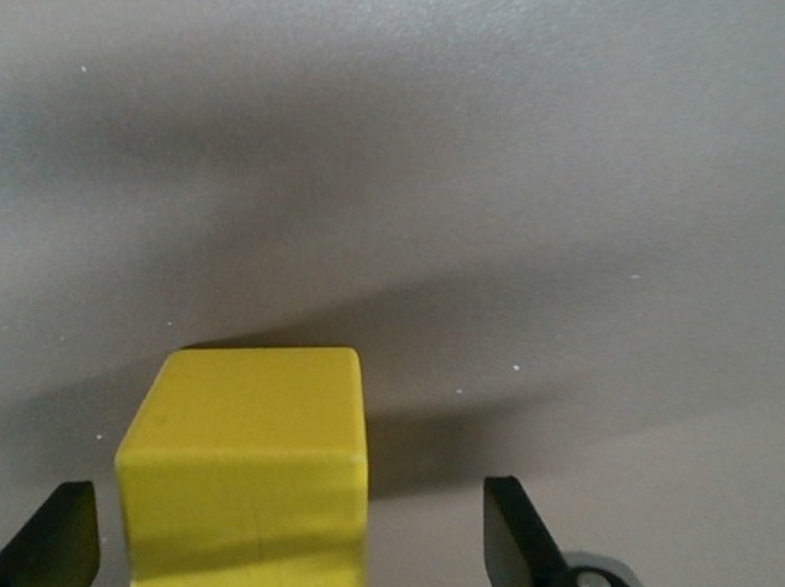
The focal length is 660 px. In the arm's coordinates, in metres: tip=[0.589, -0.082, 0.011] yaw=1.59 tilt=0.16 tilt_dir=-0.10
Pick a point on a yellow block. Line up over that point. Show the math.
Yellow block: pixel (244, 512)
Spot straight below the gripper: (291, 492)
Gap right in the picture: about -0.008 m
Gap up in the picture: about 0.015 m (as if seen from straight overhead; perspective puts the point's pixel below the landing spot)
Picture right, in the arm's axes = (cos(yaw), sin(yaw)) = (cos(1.59), sin(1.59)) = (-0.019, 1.000)
Picture up, in the arm's axes = (-sin(yaw), cos(yaw)) = (-1.000, -0.019)
Move = gap right * picture right + gap up * picture up = -0.008 * (-0.019, 1.000) + 0.015 * (-1.000, -0.019) = (-0.015, -0.008) m
Goal = tip + move = (0.589, -0.082) + (-0.015, -0.008) = (0.574, -0.090) m
Length of the move = sqrt((-0.015)^2 + (-0.008)^2) = 0.017 m
Lined up before the move (within 0.02 m)? 0.017 < 0.02, so yes
